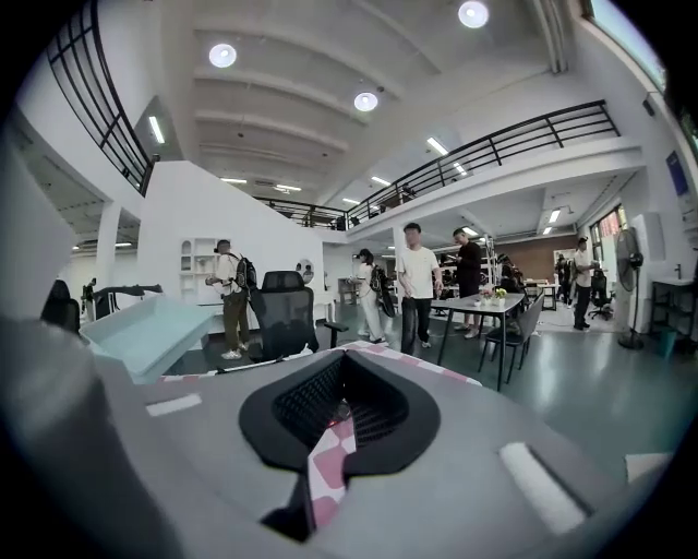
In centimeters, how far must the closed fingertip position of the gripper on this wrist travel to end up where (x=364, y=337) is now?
311.1

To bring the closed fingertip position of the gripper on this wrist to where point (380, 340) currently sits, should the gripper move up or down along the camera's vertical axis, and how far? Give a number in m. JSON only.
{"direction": "down", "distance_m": 1.097}

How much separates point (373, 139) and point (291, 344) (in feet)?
21.52

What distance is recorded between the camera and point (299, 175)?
7.35 meters

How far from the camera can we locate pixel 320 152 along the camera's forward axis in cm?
597.4

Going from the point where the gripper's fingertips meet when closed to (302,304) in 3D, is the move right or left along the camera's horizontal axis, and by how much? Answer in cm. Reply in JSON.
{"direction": "left", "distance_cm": 37.3}

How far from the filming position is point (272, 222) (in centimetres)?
337.8

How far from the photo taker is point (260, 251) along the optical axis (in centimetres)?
317.3

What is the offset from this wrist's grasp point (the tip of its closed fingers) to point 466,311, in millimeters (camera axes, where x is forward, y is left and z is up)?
(1181, -1086, -294)

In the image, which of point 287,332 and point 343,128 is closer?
point 287,332

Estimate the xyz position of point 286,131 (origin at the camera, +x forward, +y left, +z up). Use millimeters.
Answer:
(4527, 2149, 4998)

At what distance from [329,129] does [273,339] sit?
6.93m

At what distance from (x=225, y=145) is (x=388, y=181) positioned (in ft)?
23.45

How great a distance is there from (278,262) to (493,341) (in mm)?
3745

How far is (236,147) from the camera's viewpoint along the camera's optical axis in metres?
4.80

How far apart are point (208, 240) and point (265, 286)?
249.5 centimetres

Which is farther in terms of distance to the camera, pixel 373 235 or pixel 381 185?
pixel 381 185

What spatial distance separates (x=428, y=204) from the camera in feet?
10.99

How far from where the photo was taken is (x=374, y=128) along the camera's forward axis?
4597 mm

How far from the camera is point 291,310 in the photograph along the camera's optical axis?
1.29 meters

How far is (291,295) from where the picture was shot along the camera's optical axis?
1.32m

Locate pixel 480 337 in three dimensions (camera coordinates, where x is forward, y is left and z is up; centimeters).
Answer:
(208.0, -209.4, -101.3)

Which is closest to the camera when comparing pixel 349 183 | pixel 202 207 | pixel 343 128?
pixel 202 207

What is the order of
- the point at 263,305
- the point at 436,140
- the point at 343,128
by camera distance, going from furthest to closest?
the point at 343,128, the point at 436,140, the point at 263,305

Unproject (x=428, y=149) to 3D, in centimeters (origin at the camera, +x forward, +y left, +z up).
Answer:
(475.3, -291.0, 449.4)

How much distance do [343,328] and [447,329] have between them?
1.14 m

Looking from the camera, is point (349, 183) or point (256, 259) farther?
point (349, 183)
